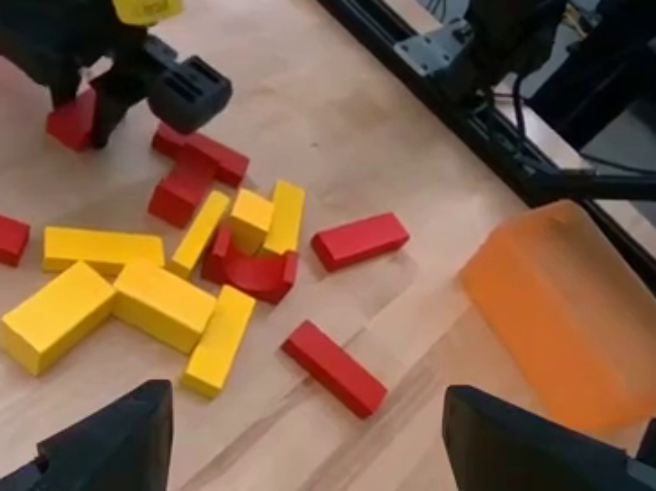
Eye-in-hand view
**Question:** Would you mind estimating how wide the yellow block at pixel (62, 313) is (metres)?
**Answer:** 0.035 m

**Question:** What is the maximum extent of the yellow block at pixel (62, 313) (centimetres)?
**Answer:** 6.7 cm

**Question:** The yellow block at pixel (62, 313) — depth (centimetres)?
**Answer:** 32.3 cm

